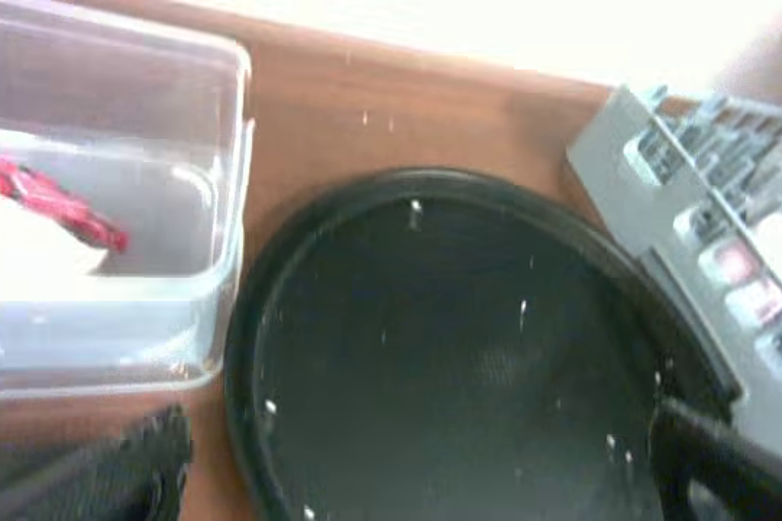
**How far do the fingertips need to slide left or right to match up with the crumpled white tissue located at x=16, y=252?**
Should be 21.2 cm to the left.

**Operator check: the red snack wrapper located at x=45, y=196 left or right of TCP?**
Left, that's it.

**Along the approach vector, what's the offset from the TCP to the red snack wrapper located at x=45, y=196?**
Approximately 17.8 cm.

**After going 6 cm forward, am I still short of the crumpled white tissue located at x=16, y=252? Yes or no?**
Yes.

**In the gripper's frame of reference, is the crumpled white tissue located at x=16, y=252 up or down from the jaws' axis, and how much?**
Shift 3.1 cm down.

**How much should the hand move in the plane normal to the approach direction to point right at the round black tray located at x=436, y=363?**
It's 1.0 cm to the right and 13.2 cm down.

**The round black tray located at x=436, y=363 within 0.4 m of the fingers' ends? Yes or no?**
Yes.

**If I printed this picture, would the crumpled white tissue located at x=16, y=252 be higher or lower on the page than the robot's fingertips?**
The crumpled white tissue located at x=16, y=252 is higher in the picture.

